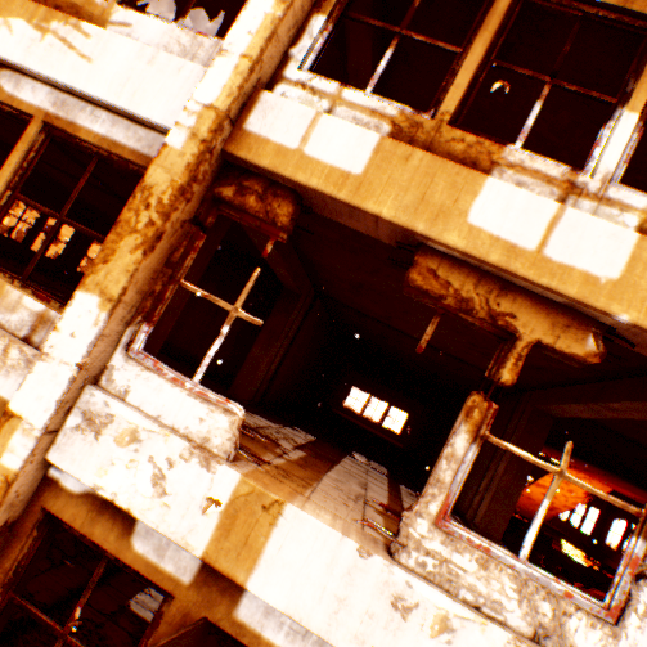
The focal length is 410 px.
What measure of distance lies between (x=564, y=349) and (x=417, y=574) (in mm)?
2017

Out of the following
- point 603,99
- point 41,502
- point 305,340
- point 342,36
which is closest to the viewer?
point 41,502

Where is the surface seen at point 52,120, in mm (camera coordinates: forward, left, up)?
(4171, 2702, 2010)

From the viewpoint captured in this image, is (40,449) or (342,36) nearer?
(40,449)

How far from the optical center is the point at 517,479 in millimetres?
6902

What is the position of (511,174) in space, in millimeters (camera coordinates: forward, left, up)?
(3496, -1558, 1230)

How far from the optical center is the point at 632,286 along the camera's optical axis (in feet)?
10.1

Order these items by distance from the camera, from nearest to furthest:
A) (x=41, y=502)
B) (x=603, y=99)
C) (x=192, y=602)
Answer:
(x=192, y=602) < (x=41, y=502) < (x=603, y=99)

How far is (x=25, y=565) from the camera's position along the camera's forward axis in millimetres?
3345

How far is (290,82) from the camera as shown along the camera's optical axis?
394cm

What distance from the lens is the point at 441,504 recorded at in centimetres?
303

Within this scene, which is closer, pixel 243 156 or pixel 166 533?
pixel 166 533

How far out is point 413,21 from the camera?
18.1ft

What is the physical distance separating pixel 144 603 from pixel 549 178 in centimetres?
724

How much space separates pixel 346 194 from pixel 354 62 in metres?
3.84

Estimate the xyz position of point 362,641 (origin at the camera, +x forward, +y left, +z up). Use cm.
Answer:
(276, -27, -221)

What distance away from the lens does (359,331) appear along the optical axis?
1063 cm

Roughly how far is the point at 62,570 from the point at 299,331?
562cm

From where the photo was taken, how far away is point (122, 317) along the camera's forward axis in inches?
136

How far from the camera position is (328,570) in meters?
2.89

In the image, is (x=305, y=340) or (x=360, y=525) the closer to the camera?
(x=360, y=525)

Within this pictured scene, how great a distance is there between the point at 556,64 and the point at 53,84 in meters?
4.77

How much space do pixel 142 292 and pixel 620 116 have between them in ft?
14.0
